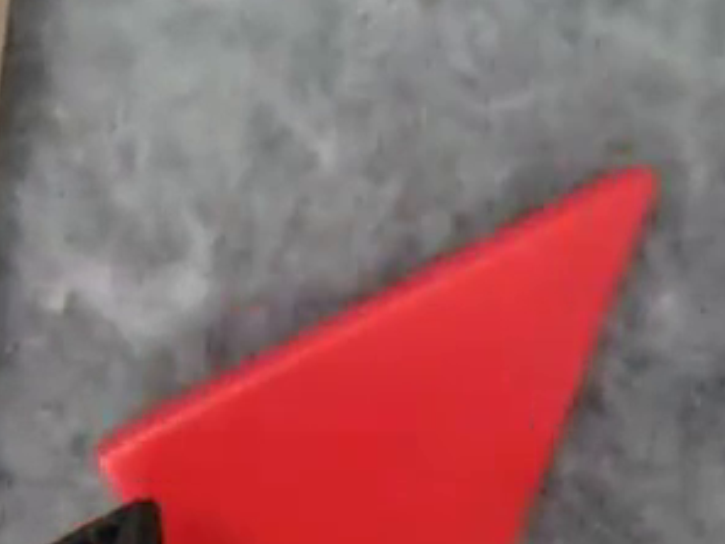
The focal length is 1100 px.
Camera distance of the red triangle @ <380, 439>? A rough figure will do. -> About 12 cm
What's the range from the camera to the spot at <96, 437>? A rough figure will do. -> About 13 cm
What's the distance to the spot at <214, 192> from the camera position? A rough figure will do. -> About 13 cm
how about the spot at <101, 60>, is it farther than 30 cm from the camera
True or false? -> False
What's the range from the camera to the spot at <574, 260>? A rough figure will do. -> About 12 cm
I need to know if the spot at <638, 248> is closer than 9 cm to the camera. True or false? -> False
